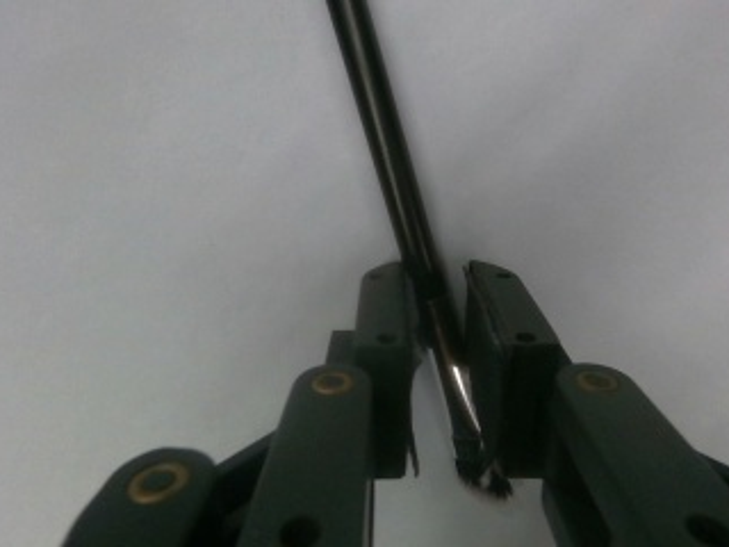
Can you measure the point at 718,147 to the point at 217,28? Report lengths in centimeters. 10.0
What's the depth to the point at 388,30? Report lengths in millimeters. 93
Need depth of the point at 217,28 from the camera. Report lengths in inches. 3.7
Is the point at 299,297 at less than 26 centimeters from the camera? yes
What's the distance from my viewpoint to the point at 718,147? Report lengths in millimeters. 94
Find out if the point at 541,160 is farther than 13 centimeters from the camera no
